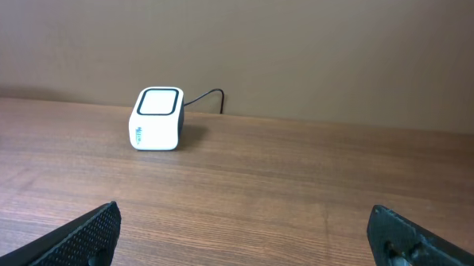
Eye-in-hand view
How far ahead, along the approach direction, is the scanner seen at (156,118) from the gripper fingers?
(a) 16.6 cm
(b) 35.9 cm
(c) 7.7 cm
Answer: (b) 35.9 cm
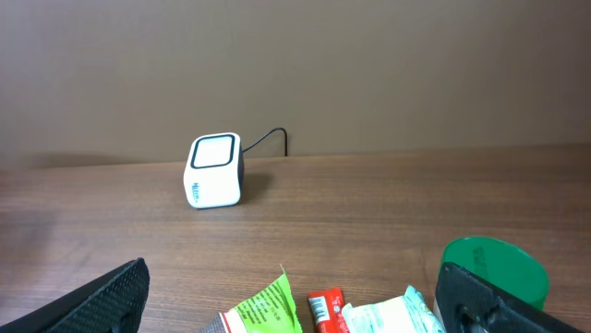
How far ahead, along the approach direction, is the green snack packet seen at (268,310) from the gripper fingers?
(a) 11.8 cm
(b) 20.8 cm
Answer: (a) 11.8 cm
